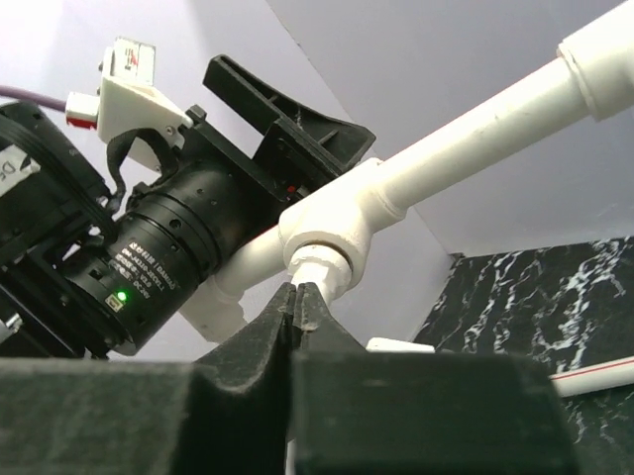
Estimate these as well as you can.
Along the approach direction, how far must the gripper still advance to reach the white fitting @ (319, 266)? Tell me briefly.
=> Approximately 2.5 centimetres.
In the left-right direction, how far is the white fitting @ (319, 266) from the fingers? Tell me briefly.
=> Around 0.8 centimetres to the right.
